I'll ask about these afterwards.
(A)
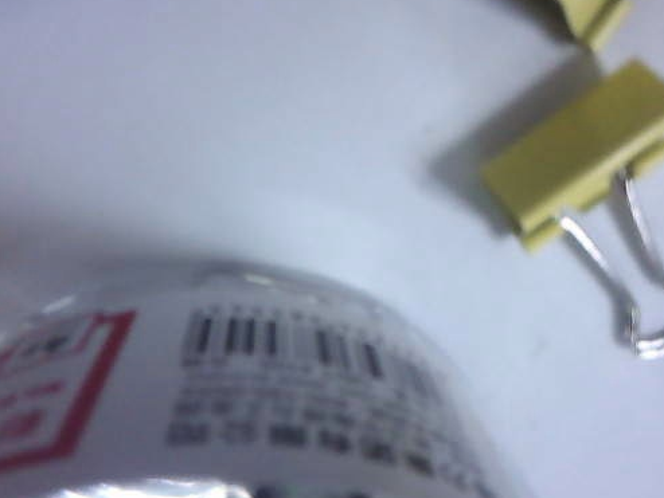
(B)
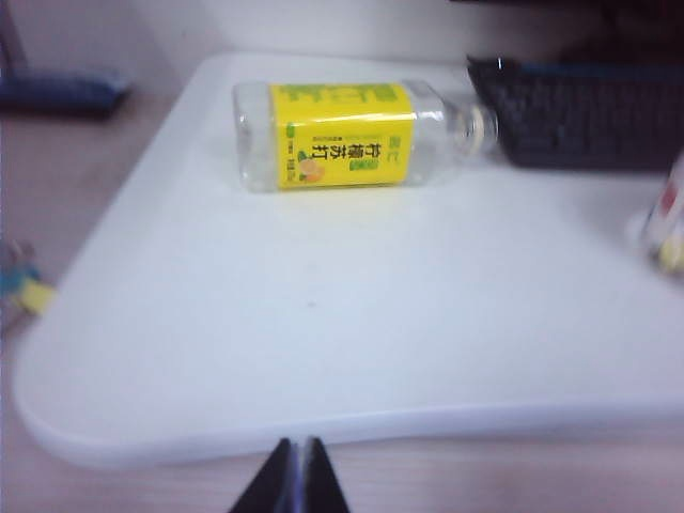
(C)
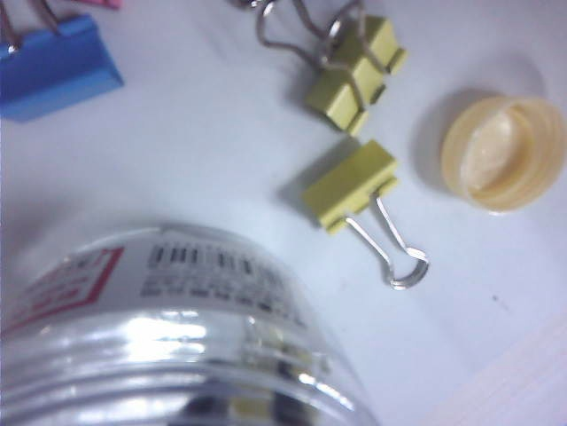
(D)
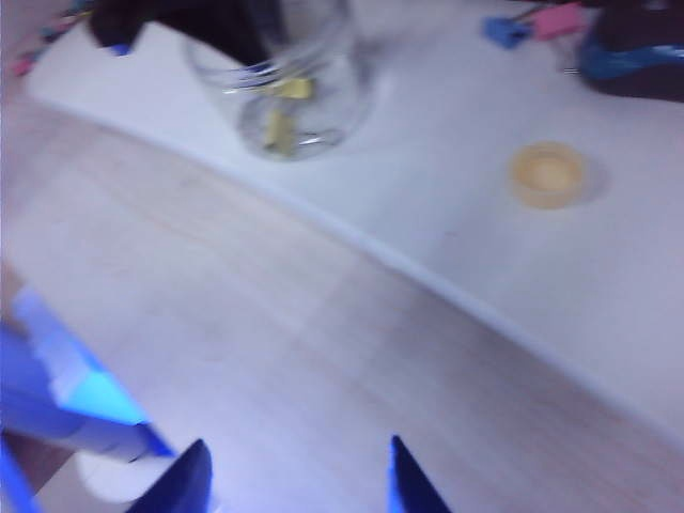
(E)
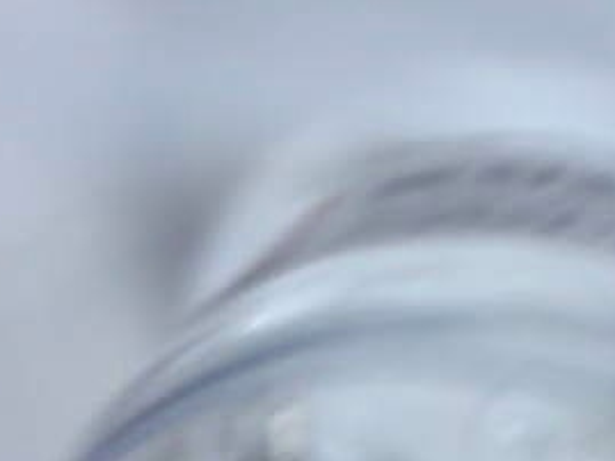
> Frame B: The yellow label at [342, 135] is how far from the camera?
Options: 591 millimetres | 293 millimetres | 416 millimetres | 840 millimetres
293 millimetres
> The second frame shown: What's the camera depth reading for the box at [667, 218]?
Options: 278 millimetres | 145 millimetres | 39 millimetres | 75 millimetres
278 millimetres
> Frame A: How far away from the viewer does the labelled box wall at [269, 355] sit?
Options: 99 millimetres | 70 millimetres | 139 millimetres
70 millimetres
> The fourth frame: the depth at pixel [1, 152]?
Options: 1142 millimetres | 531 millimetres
531 millimetres
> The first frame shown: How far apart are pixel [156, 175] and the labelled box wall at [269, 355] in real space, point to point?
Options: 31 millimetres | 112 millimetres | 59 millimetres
31 millimetres
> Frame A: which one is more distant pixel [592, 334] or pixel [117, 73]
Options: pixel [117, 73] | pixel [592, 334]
pixel [592, 334]
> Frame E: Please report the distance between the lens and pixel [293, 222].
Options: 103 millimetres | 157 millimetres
157 millimetres
